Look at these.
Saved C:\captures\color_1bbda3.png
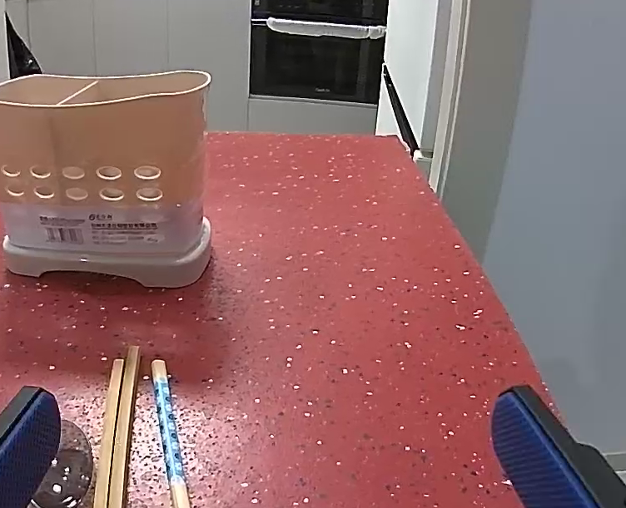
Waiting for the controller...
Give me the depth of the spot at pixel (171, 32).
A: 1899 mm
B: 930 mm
A
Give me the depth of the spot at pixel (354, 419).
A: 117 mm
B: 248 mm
B
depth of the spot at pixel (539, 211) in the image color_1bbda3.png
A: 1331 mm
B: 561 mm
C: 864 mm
B
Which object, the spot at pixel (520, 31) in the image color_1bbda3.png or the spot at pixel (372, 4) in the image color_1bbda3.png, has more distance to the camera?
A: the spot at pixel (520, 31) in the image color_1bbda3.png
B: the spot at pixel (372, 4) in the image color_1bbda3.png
B
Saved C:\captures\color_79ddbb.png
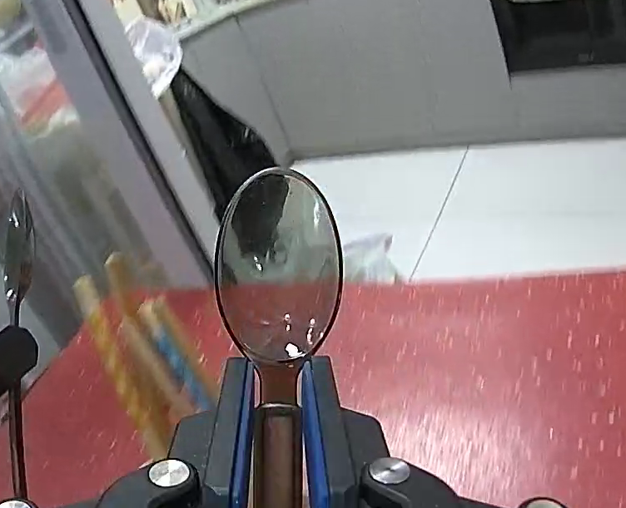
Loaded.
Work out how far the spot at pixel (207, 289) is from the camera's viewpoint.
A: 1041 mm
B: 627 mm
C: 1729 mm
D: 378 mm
B
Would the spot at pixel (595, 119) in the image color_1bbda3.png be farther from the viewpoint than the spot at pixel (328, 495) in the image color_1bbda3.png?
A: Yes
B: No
A
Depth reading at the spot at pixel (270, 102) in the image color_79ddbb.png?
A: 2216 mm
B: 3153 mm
A
